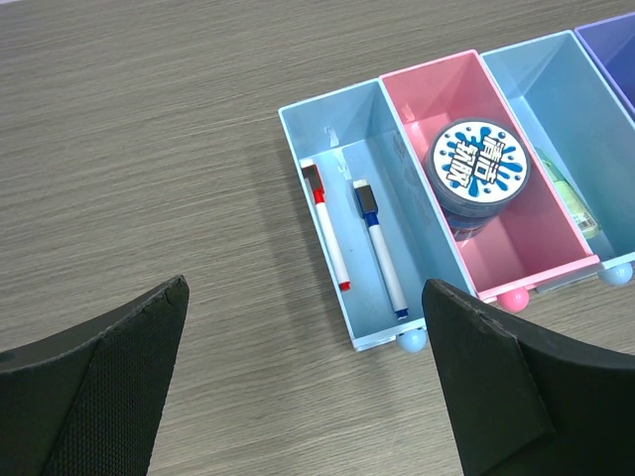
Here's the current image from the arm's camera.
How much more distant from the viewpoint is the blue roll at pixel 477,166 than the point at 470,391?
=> Something like 13.5 cm.
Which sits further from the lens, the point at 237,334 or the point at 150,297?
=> The point at 237,334 lies farther out.
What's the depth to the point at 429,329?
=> About 14.6 cm from the camera.
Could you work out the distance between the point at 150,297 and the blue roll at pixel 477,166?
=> Close to 20.7 cm.
